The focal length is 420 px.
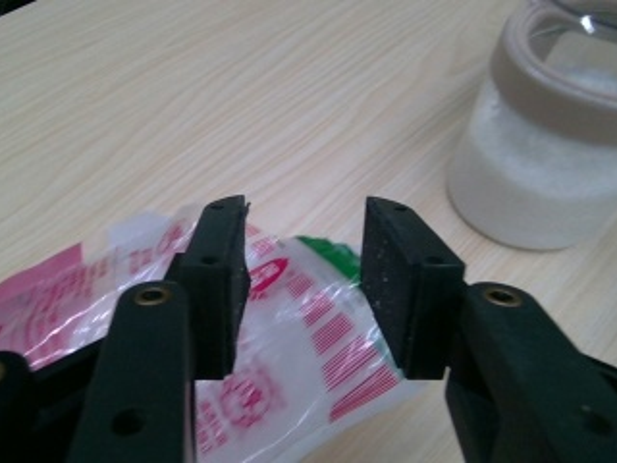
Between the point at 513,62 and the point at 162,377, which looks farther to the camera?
the point at 513,62

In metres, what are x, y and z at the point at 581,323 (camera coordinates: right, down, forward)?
(0.127, 0.043, 0.204)

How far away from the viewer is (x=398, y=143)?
0.883ft

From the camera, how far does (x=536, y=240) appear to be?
0.214 m

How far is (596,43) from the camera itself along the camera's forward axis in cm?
20.0

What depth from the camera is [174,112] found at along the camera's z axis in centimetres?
29.1

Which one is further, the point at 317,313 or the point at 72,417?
the point at 317,313

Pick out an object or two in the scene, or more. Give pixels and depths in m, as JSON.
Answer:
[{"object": "bag", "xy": [303, 326], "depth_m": 0.161}]

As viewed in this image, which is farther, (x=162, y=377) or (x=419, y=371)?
(x=419, y=371)

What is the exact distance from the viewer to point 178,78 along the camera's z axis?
0.313m

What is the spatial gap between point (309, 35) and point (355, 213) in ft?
0.588

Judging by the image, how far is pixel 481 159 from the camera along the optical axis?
0.663 feet

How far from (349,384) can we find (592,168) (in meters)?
0.126

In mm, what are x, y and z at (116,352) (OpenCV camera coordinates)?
(-28, 18, 59)

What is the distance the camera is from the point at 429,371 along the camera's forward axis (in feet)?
0.284

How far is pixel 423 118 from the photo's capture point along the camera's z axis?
28.1cm

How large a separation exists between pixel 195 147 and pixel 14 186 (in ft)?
0.393

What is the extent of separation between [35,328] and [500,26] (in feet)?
1.224
